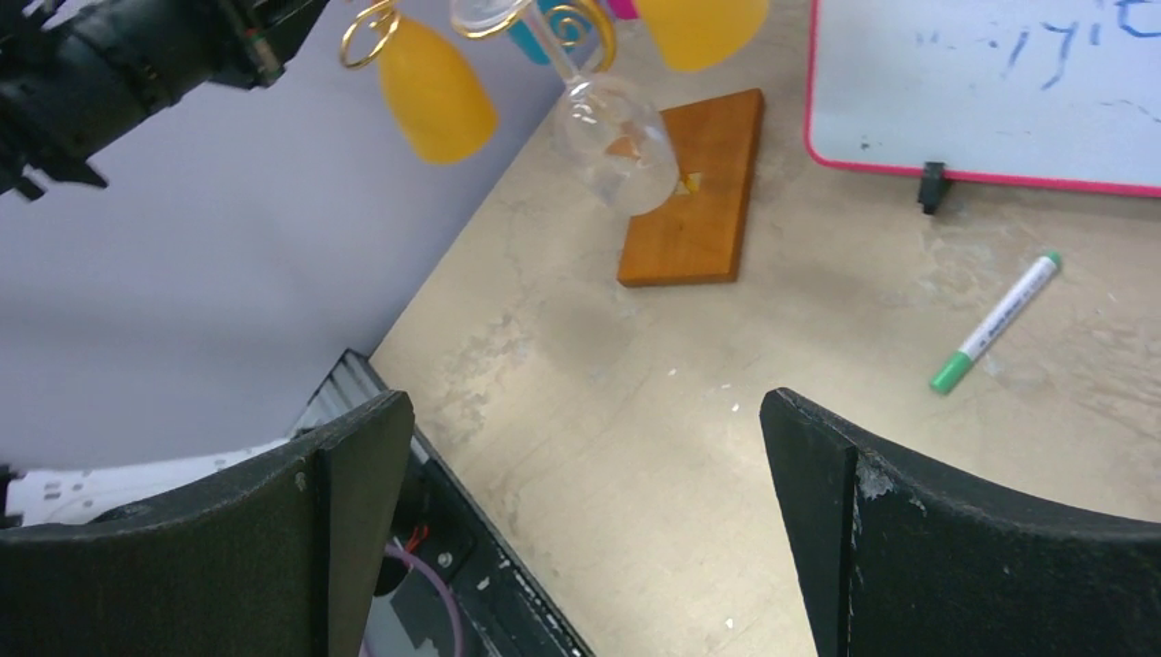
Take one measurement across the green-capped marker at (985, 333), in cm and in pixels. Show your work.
True span ≈ 12.7 cm
Edges: (935, 391), (1057, 253)
Span in the image = √((1057 - 935)² + (391 - 253)²) = 184 px
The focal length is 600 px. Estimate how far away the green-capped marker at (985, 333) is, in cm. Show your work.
Depth = focal length × true span / span in the image = 600 × 12.7 / 184 = 41.4 cm
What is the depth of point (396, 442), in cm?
13.7
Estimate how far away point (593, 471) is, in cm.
55.0
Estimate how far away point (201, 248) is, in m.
0.668
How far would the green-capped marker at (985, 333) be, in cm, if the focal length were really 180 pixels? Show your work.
Depth = focal length × true span / span in the image = 180 × 12.7 / 184 = 12.4 cm
